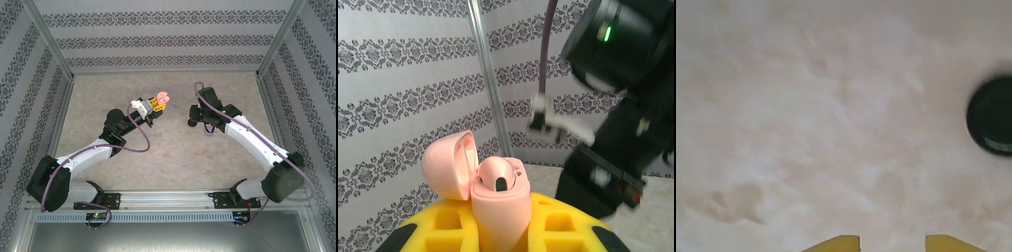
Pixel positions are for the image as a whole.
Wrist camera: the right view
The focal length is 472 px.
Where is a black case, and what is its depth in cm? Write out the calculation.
Location: (1010, 115)
Edges: (1010, 74), (1010, 156)
Size in the image = 156 − 74 = 82 px
Physical size ≈ 4.7 cm
Depth = focal length × physical size / size in the image = 472 × 4.7 / 82 = 27.1 cm
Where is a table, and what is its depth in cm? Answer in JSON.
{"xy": [748, 6], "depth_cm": 34.8}
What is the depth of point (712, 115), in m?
0.337
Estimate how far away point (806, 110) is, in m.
0.318
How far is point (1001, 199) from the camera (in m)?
0.274
